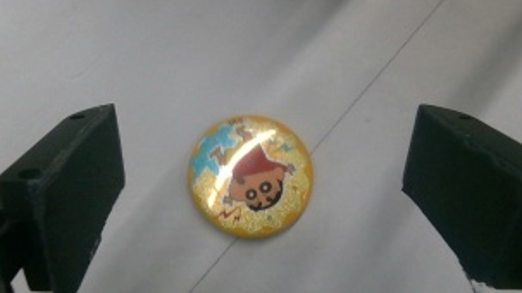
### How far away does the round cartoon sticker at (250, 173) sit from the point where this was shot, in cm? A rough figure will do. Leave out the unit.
13

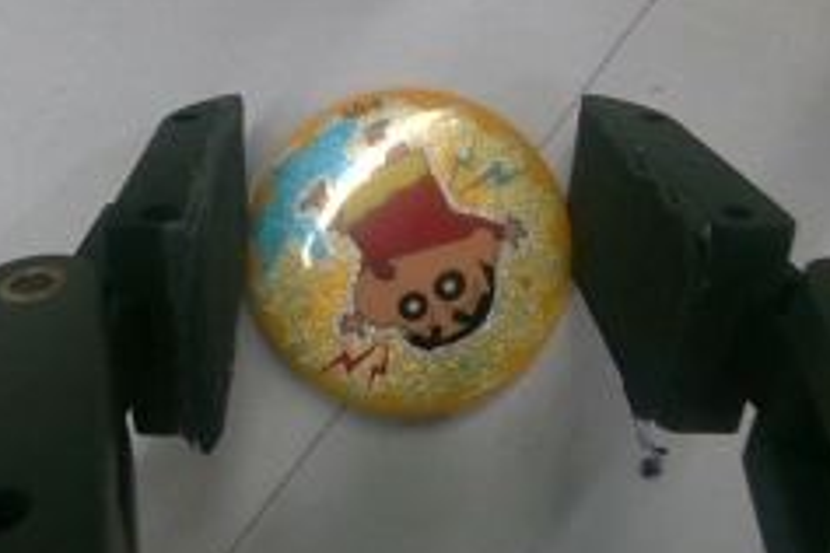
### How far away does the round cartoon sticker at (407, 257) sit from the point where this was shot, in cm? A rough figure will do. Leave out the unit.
9

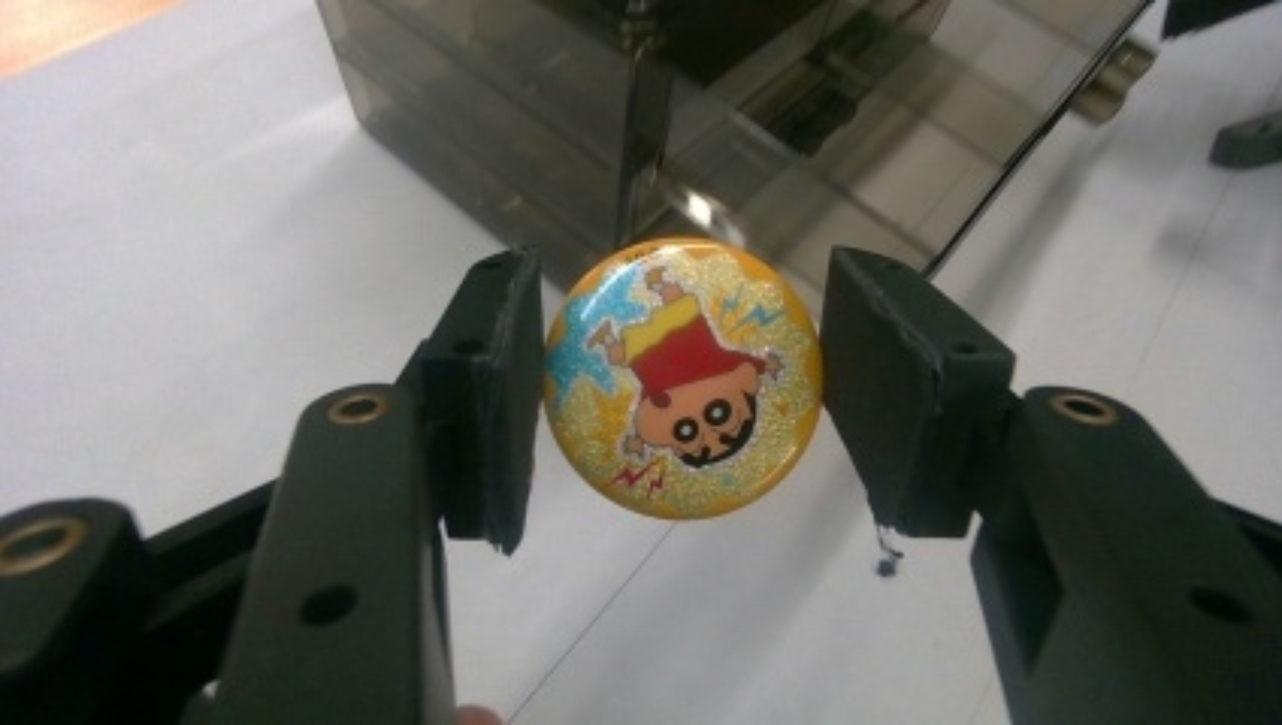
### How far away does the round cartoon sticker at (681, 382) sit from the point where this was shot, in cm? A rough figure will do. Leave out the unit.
9

